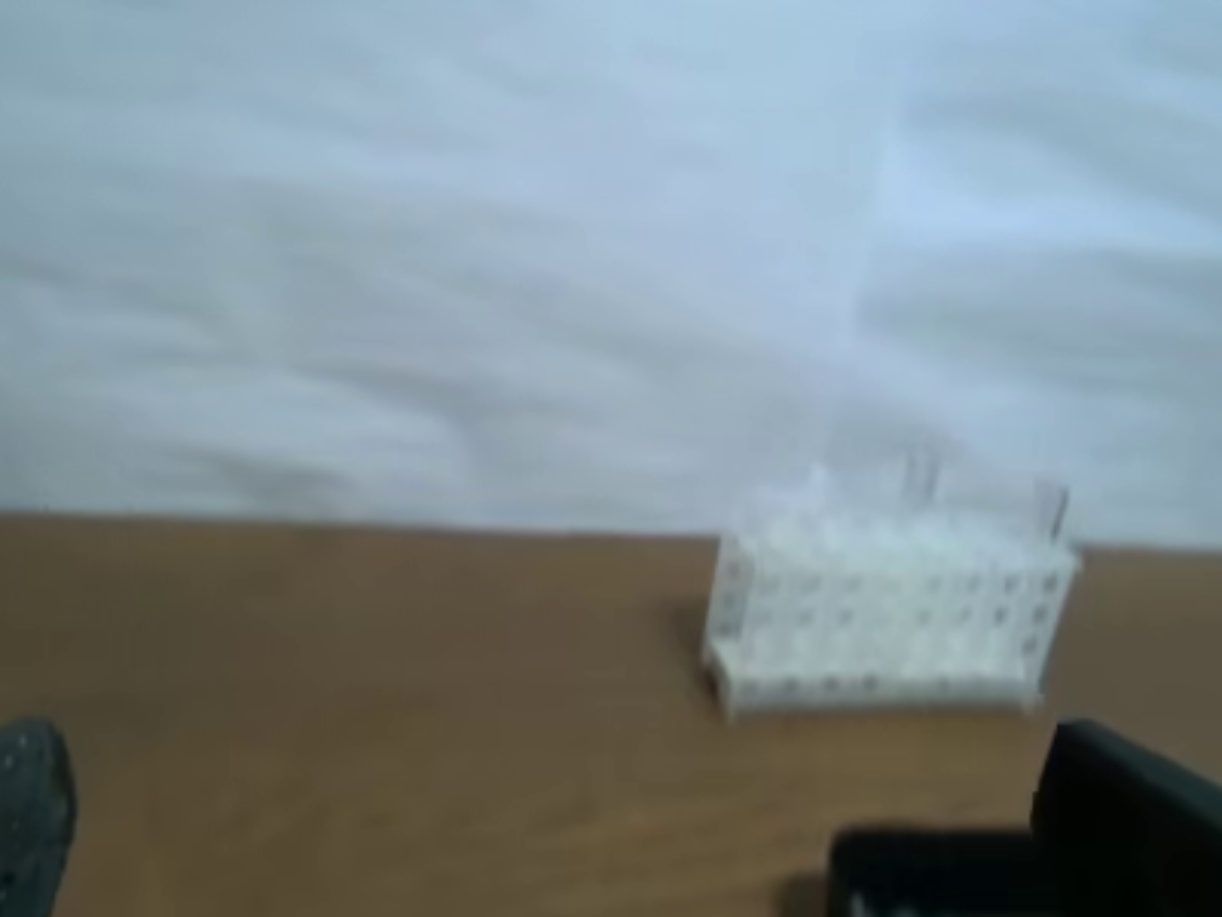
**Question:** How long is the perforated white block at x=878, y=612 physically in m? No need to be exact. Digits only.
**Answer:** 0.19

**Question:** will need to grip the perforated white block at x=878, y=612, how wide is it
Give it in m. No need to be exact. Digits only.
**Answer:** 0.10

**Question:** The perforated white block at x=878, y=612 — depth in m? No need to be exact. Digits only.
**Answer:** 0.51

